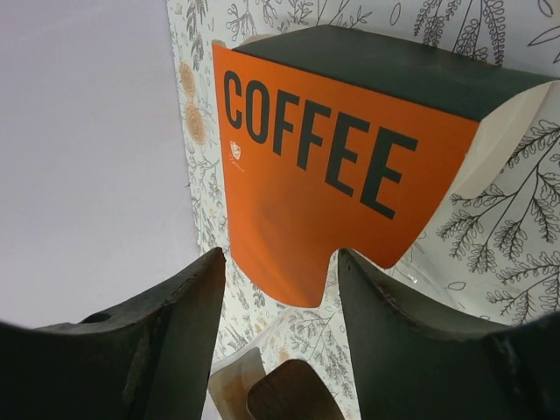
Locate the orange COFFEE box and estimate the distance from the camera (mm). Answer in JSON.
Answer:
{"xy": [324, 175], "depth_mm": 119}

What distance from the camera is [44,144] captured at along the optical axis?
0.933 feet

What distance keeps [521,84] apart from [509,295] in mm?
88

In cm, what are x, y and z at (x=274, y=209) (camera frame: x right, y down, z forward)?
(-0.4, -0.2, 15.3)

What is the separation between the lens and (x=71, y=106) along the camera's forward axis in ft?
0.926

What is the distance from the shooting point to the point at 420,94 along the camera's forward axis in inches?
3.46

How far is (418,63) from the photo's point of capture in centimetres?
11.0

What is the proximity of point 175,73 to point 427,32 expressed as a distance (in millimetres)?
255

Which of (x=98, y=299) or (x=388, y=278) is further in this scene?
(x=98, y=299)

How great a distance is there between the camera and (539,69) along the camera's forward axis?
10.8cm

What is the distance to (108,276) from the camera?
395mm

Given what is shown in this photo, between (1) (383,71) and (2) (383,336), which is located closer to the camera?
(2) (383,336)

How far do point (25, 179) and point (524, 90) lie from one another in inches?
13.67

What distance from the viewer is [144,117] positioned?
1.068 feet

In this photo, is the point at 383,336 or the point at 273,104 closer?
the point at 383,336

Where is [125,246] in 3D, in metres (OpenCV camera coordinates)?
(-0.180, 0.037, 0.388)

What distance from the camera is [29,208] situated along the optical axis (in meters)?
0.303

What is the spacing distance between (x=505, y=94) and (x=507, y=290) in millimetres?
91
